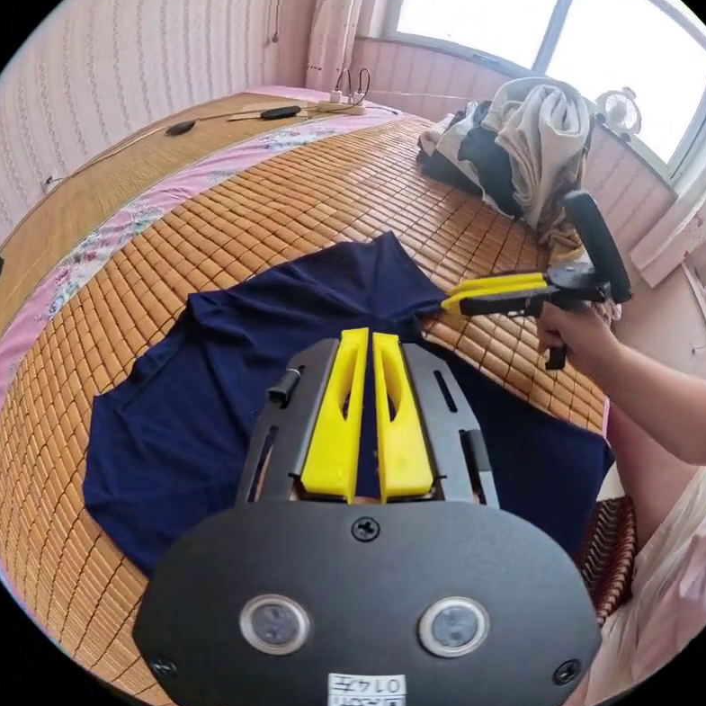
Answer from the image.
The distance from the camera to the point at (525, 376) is 0.304 metres.
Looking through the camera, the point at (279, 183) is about 0.449 metres away.
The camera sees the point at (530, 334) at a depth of 0.338 metres.
